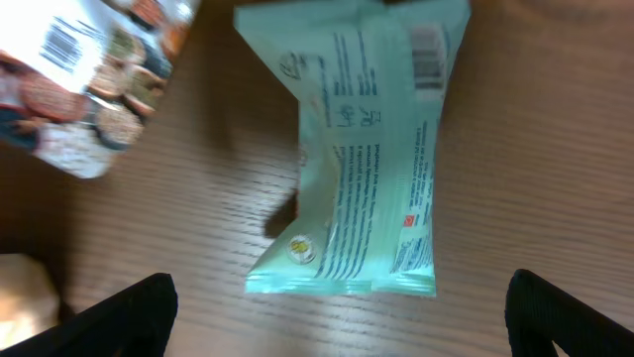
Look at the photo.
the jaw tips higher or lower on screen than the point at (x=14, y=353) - higher
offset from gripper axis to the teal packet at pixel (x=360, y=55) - 1.4 centimetres right; 6.2 centimetres up
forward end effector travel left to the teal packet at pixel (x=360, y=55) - 4.0 centimetres
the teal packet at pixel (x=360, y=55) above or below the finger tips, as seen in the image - above
